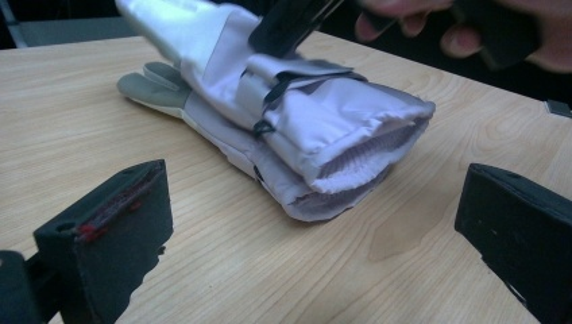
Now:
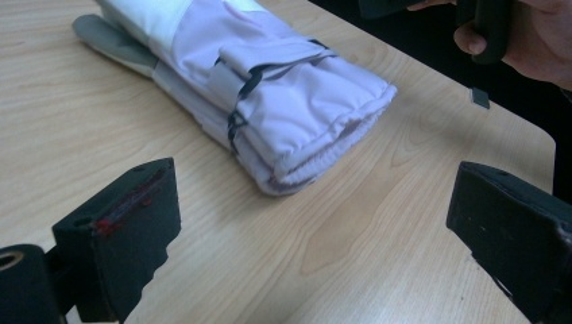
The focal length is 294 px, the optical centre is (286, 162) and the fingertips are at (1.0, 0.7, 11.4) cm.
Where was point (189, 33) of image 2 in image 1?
[223, 56]
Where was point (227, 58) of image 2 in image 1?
[253, 68]
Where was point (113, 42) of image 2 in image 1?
[149, 90]
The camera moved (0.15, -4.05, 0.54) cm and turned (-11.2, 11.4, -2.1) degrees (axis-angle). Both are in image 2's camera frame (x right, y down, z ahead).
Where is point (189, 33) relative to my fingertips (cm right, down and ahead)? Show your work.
Match in image 1: (223, 56)
Lens distortion: small
Corrected for the turn = (223, 56) rotated by (11.2, -11.4, 2.1) degrees = (154, -29)
Disparity in y = -29 − 33 = -62 px
Pixels from centre = -29 − 162 = -191 px
Depth = (focal length × move down − pixels from centre × move ahead) / disparity = (294 × (-4.05) − (-191) × 0.54) / (-62) = (-1190.7 − (-103.14)) / (-62) = -1087.56 / (-62) = 17.5 cm
Right of the camera = (x − centre x) × depth / focal length = (189 − 286) × 17.5 / 294 = -5.8 cm
Down from the camera = (y − centre y) × depth / focal length = (33 − 162) × 17.5 / 294 = -7.7 cm
From the fingertips = (right, down, depth) − fingertips = (-5.8, -7.7, 17.5) − (1.0, 0.7, 11.4) = (-6.8, -8.4, 6.1) cm
Would the fingertips close on that exact spot? no
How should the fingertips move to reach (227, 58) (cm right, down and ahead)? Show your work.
Match in image 1: (253, 68)
Lens distortion: small
Corrected for the turn = (253, 68) rotated by (11.2, -11.4, 2.1) degrees = (191, -9)
Disparity in y = -9 − 58 = -67 px
Pixels from centre = -9 − 162 = -171 px
Depth = (focal length × move down − pixels from centre × move ahead) / disparity = (294 × (-4.05) − (-171) × 0.54) / (-67) = (-1190.7 − (-92.34)) / (-67) = -1098.36 / (-67) = 16.4 cm
Right of the camera = (x − centre x) × depth / focal length = (227 − 286) × 16.4 / 294 = -3.3 cm
Down from the camera = (y − centre y) × depth / focal length = (58 − 162) × 16.4 / 294 = -5.8 cm
From the fingertips = (right, down, depth) − fingertips = (-3.3, -5.8, 16.4) − (1.0, 0.7, 11.4) = (-4.3, -6.5, 5.0) cm
Would the fingertips close on that exact spot? no
